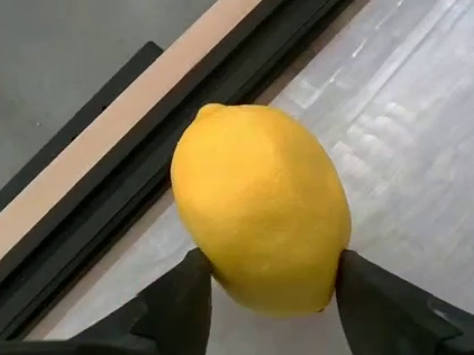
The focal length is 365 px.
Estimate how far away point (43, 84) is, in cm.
113.5
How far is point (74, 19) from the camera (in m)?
1.15
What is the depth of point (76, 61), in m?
1.12
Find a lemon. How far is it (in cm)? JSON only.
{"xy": [262, 208], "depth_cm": 9.2}
